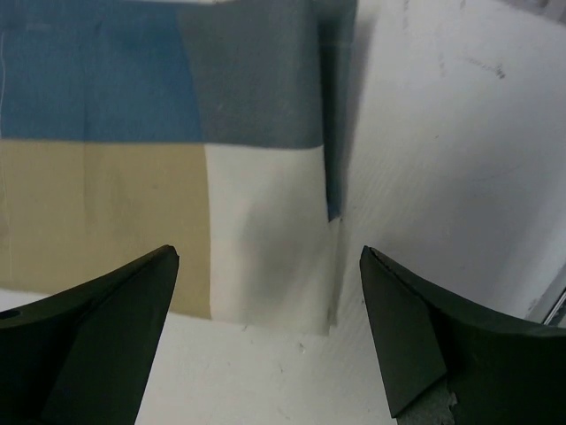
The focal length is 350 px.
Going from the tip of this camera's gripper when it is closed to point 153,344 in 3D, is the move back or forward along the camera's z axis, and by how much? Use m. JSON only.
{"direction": "back", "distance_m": 0.024}

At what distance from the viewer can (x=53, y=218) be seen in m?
0.21

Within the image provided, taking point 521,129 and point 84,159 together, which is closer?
point 521,129

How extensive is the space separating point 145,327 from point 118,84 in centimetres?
14.5

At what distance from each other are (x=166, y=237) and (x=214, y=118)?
0.257ft

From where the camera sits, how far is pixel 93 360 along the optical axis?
85 millimetres

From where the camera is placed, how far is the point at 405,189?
7.90 inches

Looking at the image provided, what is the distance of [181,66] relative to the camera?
0.589 ft

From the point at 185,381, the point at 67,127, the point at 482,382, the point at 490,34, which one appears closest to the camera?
the point at 482,382

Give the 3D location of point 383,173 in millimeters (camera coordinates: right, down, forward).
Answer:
(58, -26, 202)

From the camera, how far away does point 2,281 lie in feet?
0.74

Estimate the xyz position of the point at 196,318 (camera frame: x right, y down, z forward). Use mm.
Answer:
(-60, 69, 238)

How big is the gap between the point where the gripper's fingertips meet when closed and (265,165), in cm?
5.4

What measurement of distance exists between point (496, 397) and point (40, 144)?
248 millimetres

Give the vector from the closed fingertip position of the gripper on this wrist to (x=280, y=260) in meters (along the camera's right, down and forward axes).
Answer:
(0.005, 0.010, 0.065)

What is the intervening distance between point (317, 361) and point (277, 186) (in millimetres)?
120

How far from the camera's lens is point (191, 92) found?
182 millimetres

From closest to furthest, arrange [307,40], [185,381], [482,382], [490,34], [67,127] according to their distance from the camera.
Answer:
[482,382] → [307,40] → [490,34] → [67,127] → [185,381]

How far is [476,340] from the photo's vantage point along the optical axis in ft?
0.21

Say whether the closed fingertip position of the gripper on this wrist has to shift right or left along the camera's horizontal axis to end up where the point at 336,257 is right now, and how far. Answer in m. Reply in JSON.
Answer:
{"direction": "right", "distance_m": 0.039}

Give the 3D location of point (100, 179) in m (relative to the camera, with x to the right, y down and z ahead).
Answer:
(-0.110, -0.023, 0.208)

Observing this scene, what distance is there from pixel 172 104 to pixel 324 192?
0.10 m

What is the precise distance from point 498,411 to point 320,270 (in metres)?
0.15

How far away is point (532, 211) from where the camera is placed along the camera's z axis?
189mm

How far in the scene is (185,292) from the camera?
8.41 inches

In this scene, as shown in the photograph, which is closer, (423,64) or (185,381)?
(423,64)
